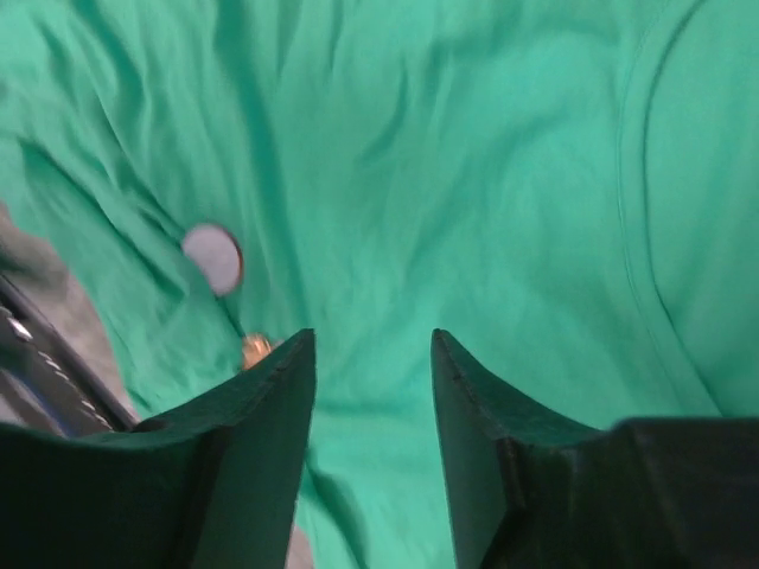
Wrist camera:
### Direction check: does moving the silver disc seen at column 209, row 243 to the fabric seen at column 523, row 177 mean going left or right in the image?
right

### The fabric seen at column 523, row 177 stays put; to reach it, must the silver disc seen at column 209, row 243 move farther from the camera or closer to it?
closer

